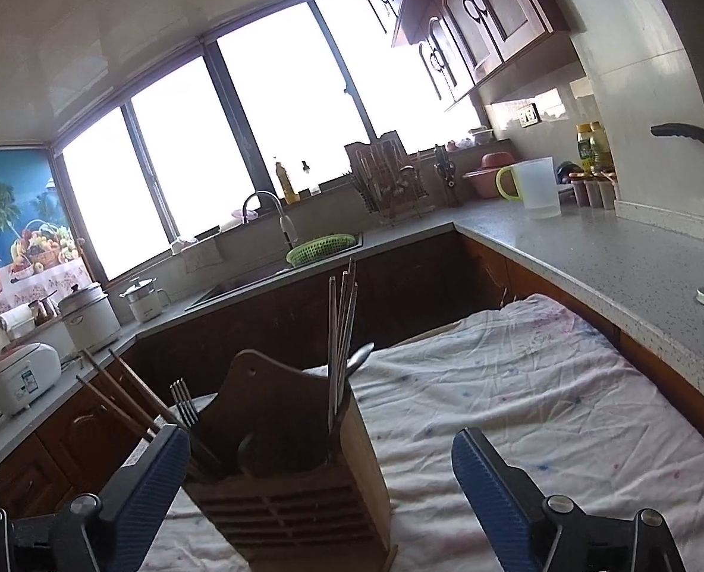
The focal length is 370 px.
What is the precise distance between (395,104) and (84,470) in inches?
87.79

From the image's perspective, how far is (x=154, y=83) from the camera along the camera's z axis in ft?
5.98

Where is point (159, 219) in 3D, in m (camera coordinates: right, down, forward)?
(-1.180, -0.442, 2.036)

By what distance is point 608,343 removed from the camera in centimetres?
40.3

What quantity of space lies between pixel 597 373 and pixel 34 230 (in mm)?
2583

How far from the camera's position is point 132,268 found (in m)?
2.08

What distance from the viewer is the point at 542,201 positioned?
0.91 m

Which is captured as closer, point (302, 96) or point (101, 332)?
point (101, 332)

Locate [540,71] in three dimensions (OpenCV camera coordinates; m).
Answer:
(0.687, -0.785, 1.026)

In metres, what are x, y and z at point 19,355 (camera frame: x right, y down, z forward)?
(-1.217, 0.218, 0.917)

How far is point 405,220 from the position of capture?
1636 millimetres

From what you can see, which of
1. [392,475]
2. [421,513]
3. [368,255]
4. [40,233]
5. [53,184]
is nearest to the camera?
[421,513]

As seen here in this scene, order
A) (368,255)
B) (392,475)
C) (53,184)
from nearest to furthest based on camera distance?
(392,475) → (368,255) → (53,184)

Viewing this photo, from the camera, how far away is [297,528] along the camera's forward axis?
24.1 cm

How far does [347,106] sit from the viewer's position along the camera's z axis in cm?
187.2

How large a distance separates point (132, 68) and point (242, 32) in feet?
2.35

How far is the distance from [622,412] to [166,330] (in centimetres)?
157.6

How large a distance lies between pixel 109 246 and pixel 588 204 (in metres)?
2.61

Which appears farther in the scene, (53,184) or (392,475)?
(53,184)

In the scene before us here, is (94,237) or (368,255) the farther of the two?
(94,237)

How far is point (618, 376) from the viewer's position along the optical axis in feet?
1.09

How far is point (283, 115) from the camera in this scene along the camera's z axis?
189.2 cm

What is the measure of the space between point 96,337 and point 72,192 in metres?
1.32
